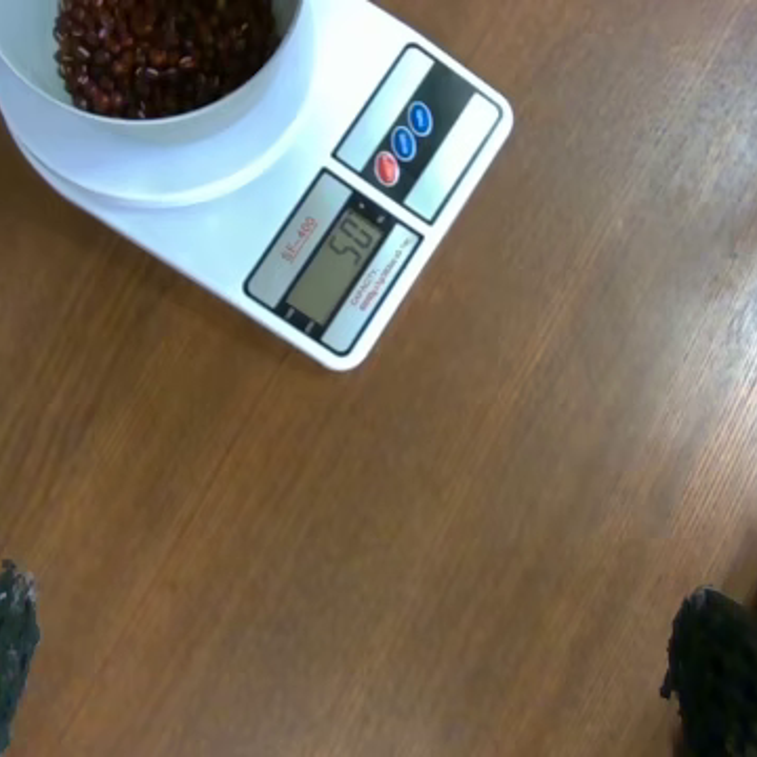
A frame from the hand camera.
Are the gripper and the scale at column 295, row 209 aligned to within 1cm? no
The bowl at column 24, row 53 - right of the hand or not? no
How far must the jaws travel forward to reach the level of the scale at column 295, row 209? approximately 23.7cm
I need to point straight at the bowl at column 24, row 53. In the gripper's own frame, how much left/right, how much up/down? left: 12.9cm / up: 7.0cm
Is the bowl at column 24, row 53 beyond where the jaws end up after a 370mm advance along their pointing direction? no
